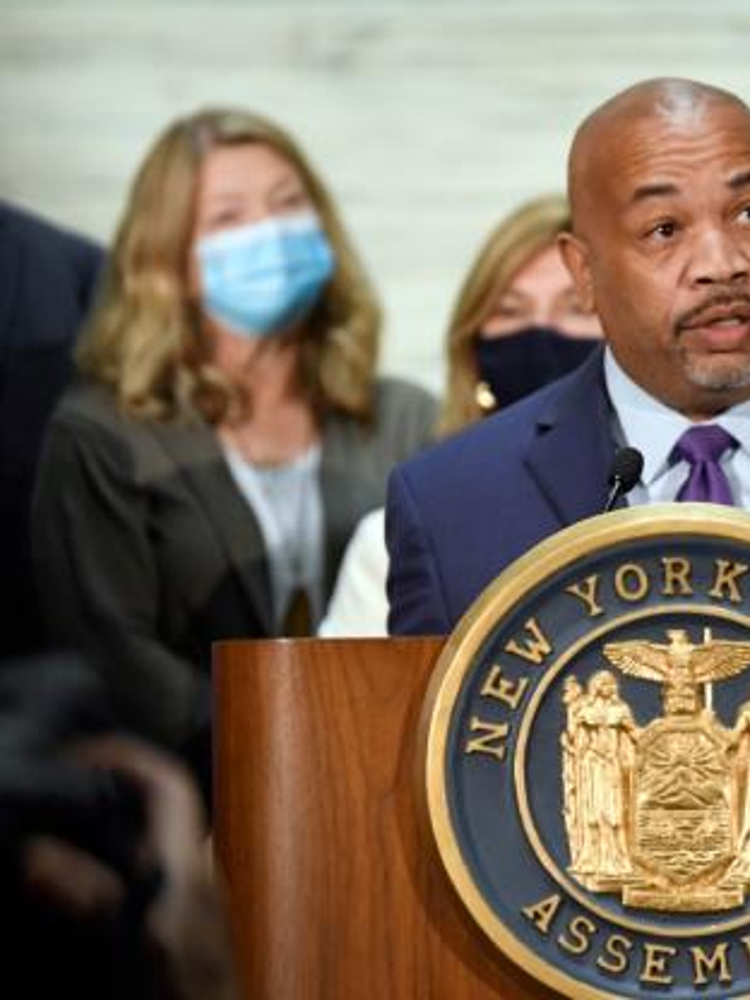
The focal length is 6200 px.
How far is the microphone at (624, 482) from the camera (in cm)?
526.2
